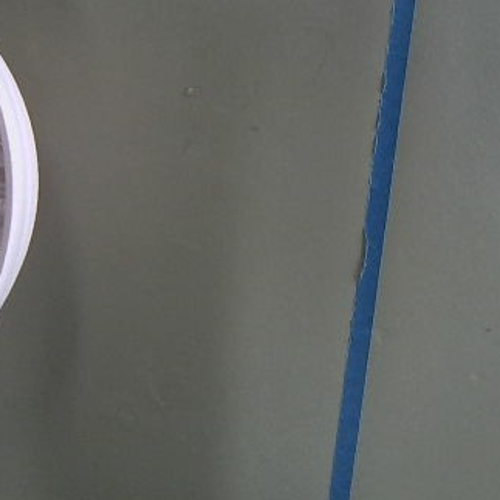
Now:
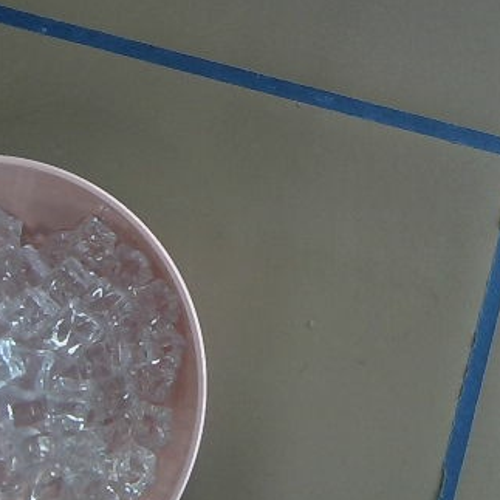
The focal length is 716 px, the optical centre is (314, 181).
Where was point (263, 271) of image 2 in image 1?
[120, 36]
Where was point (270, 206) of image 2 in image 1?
out of view
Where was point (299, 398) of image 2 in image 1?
[186, 179]
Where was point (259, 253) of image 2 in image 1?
[111, 14]
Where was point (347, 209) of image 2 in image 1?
out of view
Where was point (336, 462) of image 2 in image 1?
[239, 244]
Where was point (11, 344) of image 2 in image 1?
out of view
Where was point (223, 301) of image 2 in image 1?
[78, 77]
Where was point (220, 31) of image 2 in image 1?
out of view
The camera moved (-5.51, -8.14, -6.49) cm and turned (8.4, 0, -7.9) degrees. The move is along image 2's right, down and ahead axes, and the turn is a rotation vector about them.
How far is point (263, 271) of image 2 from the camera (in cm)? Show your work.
Match in image 1: (120, 36)
Lens distortion: small
With the camera's turn undone = (120, 36) rotated by (-8.4, 0, 7.9) degrees = (138, 118)
Shift in y = 118 - 271 = -153 px
Pixels from centre = 118 - 181 = -63 px
Depth = (focal length * move down - pixels from centre * move ahead) / shift = (716 * (-8.14) - (-63) * (-6.49)) / (-153) = (-5828.24 - 408.87) / (-153) = -6237.11 / (-153) = 40.8 cm
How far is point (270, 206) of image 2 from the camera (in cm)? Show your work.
Match in image 1: out of view, so can't triangulate
Estimated depth: about 41.1 cm
